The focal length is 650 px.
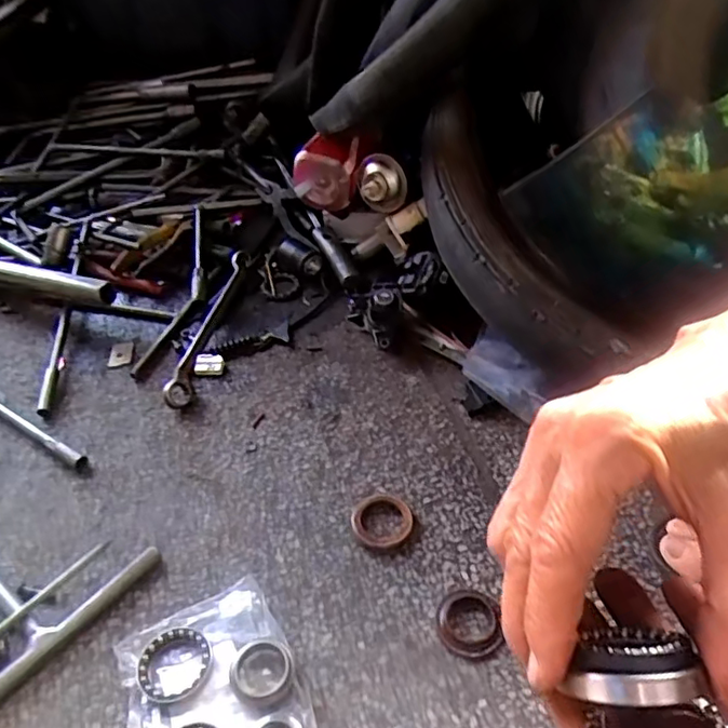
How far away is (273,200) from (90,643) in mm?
513

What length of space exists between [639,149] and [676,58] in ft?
0.209

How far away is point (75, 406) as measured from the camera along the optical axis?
58.8 cm

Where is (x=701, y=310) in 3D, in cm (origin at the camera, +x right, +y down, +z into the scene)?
(25.3, -4.0, 48.4)

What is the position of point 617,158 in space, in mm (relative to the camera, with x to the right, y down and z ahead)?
(190, -154, 484)

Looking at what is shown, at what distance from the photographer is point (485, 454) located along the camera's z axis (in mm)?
541

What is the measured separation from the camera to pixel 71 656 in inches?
16.64

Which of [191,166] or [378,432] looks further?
[191,166]

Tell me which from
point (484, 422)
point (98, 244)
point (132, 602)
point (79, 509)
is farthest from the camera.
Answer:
point (98, 244)

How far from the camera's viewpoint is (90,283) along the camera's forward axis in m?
0.626

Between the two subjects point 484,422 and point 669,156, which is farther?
point 484,422

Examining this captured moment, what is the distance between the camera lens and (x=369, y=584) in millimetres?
455

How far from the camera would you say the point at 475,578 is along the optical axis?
45.7cm

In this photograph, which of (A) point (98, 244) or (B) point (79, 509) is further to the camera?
(A) point (98, 244)

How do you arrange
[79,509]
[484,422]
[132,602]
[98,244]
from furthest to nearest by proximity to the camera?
1. [98,244]
2. [484,422]
3. [79,509]
4. [132,602]

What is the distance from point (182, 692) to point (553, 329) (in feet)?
1.217

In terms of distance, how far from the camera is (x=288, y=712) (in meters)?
0.393

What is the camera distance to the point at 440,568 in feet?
1.521

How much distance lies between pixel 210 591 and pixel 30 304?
406 millimetres

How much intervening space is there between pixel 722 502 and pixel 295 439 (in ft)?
1.280

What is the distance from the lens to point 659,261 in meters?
0.494

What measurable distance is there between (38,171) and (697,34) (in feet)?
2.420

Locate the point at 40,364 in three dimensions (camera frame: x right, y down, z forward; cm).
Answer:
(-31.2, 0.1, 62.3)
